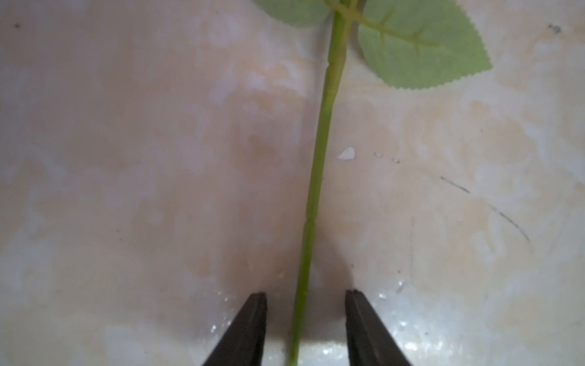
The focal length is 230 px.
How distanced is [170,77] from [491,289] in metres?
0.160

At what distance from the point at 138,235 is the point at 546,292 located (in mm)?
178

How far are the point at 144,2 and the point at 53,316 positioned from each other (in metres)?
0.128

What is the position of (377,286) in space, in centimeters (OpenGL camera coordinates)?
(3.7, -4.2, -9.8)

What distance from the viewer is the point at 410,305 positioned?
99mm

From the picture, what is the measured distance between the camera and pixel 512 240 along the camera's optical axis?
0.095m

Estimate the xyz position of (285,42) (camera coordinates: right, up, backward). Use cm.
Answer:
(-0.3, 5.4, -9.2)

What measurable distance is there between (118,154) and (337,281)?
0.341ft

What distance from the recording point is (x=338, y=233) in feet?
0.319

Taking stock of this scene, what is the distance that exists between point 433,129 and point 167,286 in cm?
12.8

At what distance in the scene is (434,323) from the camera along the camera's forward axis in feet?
0.324

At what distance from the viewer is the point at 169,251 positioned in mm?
100

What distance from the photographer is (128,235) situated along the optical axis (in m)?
0.100

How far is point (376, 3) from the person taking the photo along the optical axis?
0.086 meters

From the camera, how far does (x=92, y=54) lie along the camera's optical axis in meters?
0.095

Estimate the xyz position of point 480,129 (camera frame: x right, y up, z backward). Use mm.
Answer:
(80, 21, -91)

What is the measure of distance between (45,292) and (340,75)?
15.0cm

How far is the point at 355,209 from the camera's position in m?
0.096
